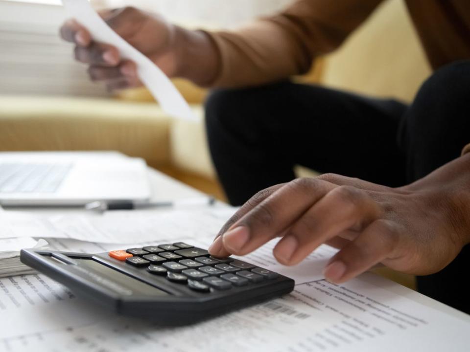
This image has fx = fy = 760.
Tell me the actual length of the black pen at x=147, y=205.
11.4 centimeters.

What's the distance from my viewpoint to the black calculator at x=161, y=281?
41.6 centimeters.

Quick question, how long is the black calculator at x=161, y=281?
14.9 centimeters.

Checking: how far is the black pen at x=147, y=205 from my camera right now?
66.8 centimeters.

